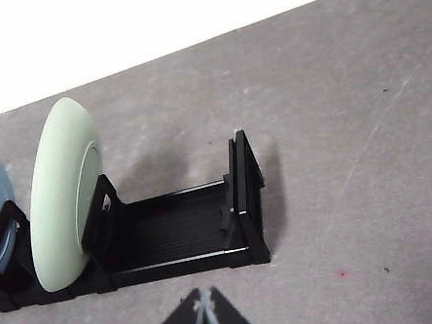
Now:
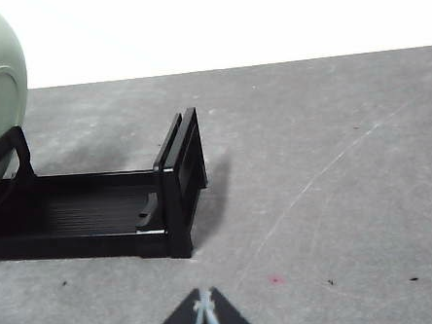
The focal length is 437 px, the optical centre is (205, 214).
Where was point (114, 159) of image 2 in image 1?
[176, 165]
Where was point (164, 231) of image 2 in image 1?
[246, 247]
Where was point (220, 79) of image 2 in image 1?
[243, 43]
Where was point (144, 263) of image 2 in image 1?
[235, 272]
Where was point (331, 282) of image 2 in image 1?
[387, 269]
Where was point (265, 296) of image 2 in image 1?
[337, 289]
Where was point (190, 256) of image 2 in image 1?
[269, 260]
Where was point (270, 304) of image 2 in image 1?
[342, 296]
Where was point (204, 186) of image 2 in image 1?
[262, 184]
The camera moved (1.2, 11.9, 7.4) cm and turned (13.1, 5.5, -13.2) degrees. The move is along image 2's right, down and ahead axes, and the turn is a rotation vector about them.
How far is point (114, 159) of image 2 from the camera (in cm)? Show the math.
In image 1: (176, 165)
Lens distortion: small
Corrected for the turn = (176, 165) rotated by (-13.1, -5.5, 13.2) degrees = (134, 254)
Disparity in y = 254 - 159 = 95 px
Pixels from centre = 254 - 214 = 40 px
Depth = (focal length × move down - pixels from centre × move ahead) / disparity = (437 × 11.9 - 40 × 7.4) / 95 = (5200.3 - 296) / 95 = 4904.3 / 95 = 51.6 cm
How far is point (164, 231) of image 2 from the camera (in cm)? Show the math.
In image 1: (246, 247)
Lens distortion: small
Corrected for the turn = (246, 247) rotated by (-13.1, -5.5, 13.2) degrees = (184, 354)
Disparity in y = 354 - 231 = 123 px
Pixels from centre = 354 - 214 = 140 px
Depth = (focal length × move down - pixels from centre × move ahead) / disparity = (437 × 11.9 - 140 × 7.4) / 123 = (5200.3 - 1036) / 123 = 4164.3 / 123 = 33.9 cm
